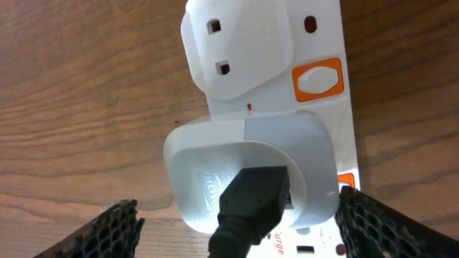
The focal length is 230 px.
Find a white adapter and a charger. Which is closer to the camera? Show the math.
White adapter: pixel (263, 44), depth ≈ 9.7 cm
Charger: pixel (254, 196), depth ≈ 6.0 cm
Comparison: 6.0 < 9.7
Closer: charger
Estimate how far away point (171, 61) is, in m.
0.142
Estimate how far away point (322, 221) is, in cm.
8.5
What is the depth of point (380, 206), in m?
0.072
